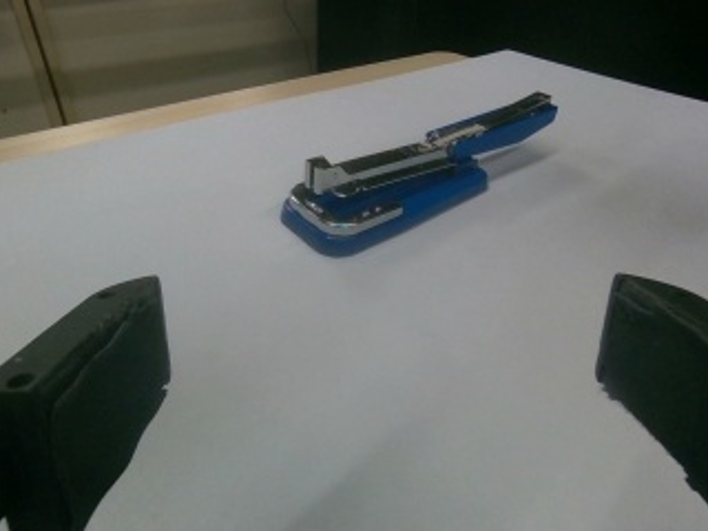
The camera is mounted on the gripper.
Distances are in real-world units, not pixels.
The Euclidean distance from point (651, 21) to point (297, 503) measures 0.97 m.
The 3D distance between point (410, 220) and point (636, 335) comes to 0.19 m.
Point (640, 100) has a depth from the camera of 0.48 m.
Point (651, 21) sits 0.81 m from the camera.
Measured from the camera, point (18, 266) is 0.23 m away.
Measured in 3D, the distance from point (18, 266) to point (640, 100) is 0.54 m.
